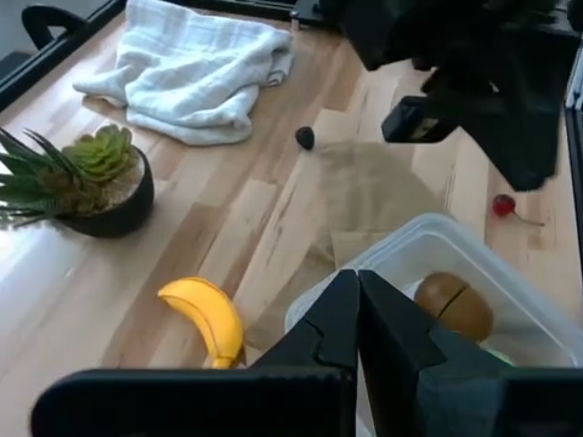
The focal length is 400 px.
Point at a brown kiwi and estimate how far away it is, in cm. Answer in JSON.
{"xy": [447, 296], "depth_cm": 31.8}
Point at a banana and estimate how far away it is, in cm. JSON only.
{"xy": [193, 296], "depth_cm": 33.6}
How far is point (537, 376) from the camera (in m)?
0.035
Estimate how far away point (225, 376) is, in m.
0.034
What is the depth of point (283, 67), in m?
0.565
